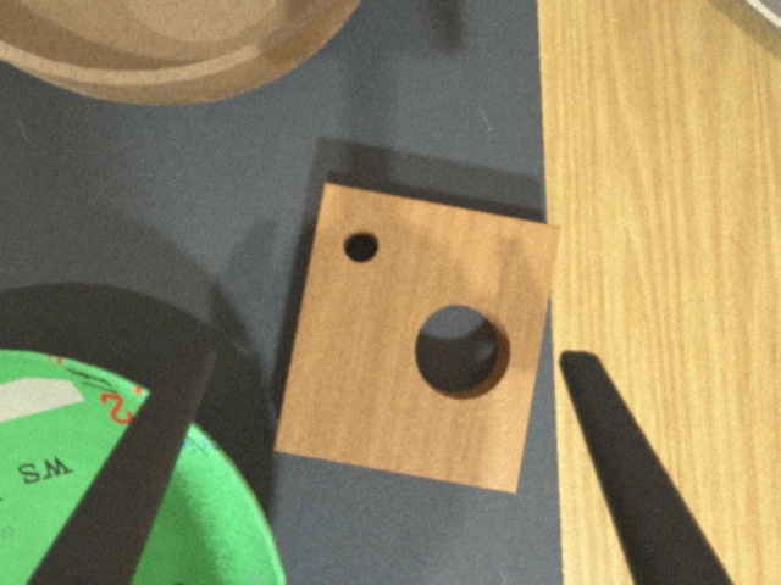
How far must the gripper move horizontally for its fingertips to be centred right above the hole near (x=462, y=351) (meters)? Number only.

0.024

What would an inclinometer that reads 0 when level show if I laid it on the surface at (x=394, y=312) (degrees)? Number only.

0

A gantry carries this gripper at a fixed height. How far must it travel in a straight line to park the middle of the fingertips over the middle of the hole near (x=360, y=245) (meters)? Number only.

0.030

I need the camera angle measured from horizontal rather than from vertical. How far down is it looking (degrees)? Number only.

87

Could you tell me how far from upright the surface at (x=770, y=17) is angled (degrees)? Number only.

22

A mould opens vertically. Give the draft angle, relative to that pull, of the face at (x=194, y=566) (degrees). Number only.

62

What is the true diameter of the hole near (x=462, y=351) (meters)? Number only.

0.029

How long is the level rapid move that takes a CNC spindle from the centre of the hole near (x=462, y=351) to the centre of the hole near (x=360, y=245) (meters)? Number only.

0.044

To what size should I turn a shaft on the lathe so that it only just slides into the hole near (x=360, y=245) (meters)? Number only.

0.011

